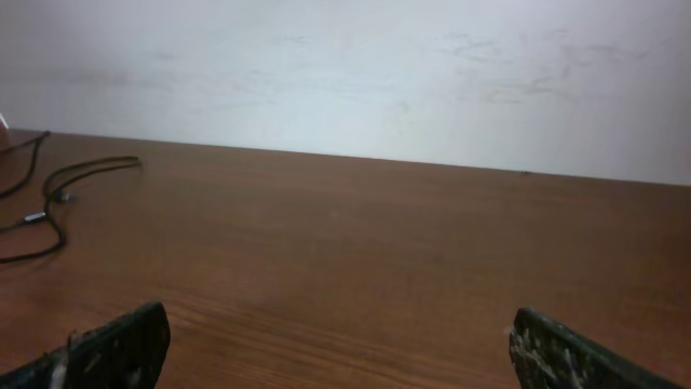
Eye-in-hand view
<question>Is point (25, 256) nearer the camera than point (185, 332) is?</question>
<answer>no</answer>
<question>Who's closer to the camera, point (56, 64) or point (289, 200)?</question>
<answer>point (289, 200)</answer>
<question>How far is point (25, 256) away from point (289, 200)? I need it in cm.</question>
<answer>32.3</answer>
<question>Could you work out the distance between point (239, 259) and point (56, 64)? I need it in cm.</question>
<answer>69.3</answer>
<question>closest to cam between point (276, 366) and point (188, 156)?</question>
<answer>point (276, 366)</answer>
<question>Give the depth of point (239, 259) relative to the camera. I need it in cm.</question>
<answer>39.9</answer>
